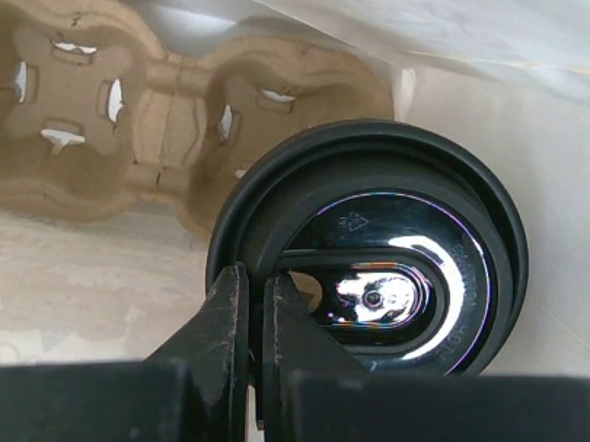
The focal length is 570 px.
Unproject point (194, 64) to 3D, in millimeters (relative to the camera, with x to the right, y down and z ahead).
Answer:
(-53, -82, 297)

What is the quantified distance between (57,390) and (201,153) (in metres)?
0.288

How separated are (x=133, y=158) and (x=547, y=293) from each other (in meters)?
0.223

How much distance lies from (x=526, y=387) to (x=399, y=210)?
111mm

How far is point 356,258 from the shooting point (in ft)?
0.470

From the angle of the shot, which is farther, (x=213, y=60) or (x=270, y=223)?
(x=213, y=60)

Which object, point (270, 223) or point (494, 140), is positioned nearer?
point (270, 223)

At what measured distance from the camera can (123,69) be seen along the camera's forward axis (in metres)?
0.291

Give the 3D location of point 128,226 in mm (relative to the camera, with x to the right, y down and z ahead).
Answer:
(-95, 3, 323)

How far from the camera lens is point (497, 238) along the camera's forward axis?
144 millimetres

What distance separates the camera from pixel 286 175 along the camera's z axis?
0.480ft

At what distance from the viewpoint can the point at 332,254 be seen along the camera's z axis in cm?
14.3

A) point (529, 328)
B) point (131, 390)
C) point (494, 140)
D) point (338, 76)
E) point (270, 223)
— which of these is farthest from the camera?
point (338, 76)

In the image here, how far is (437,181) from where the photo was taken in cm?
14.4

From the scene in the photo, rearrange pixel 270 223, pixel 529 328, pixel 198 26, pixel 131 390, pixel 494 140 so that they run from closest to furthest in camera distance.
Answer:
pixel 131 390
pixel 270 223
pixel 529 328
pixel 494 140
pixel 198 26

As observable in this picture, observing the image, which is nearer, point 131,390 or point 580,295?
point 131,390

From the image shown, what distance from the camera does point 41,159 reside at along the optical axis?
0.991ft

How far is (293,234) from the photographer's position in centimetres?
13.8

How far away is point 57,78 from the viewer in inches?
11.31

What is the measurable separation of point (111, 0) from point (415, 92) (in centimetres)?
15.9

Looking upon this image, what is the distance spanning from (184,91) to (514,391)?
287mm

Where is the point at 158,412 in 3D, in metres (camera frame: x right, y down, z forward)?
(-0.008, 0.011, 0.034)

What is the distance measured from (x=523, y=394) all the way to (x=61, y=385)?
0.027 m
